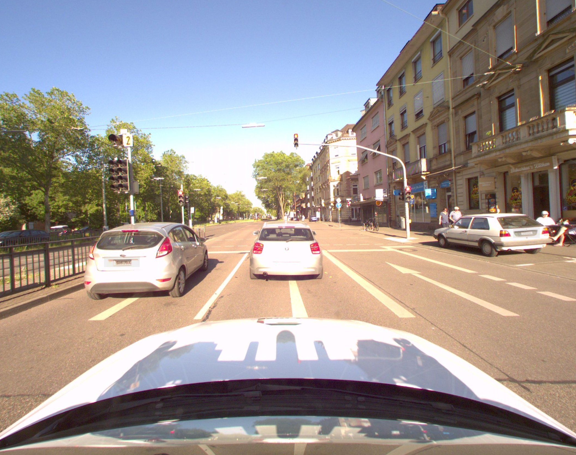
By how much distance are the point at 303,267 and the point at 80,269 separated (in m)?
6.69

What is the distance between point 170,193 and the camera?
205ft

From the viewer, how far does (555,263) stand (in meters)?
8.01

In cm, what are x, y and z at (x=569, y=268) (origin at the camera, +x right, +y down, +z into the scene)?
(727, 104, 732)

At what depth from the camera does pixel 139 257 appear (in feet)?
14.8

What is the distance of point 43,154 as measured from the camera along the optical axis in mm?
28785

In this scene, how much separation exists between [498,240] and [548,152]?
18.2ft

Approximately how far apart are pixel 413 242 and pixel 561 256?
6010 millimetres

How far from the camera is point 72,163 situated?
34.0m

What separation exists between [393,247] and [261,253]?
27.3 feet

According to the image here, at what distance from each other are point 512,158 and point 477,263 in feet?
24.1

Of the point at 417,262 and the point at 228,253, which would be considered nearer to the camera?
the point at 417,262

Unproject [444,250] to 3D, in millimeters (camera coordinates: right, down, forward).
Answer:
(6414, 904, 11330)

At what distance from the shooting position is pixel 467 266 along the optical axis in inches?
312

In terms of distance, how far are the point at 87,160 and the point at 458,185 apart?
4257 centimetres

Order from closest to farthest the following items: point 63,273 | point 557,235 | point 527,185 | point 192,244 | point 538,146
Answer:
point 192,244
point 63,273
point 557,235
point 538,146
point 527,185

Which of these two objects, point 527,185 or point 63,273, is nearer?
point 63,273

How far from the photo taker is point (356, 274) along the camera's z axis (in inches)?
273

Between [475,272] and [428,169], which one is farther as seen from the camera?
[428,169]

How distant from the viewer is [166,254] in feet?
15.6

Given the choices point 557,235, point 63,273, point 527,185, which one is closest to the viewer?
point 63,273

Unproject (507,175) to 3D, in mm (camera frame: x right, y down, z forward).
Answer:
(10977, -2608, 13853)

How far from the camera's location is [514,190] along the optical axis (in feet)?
44.1
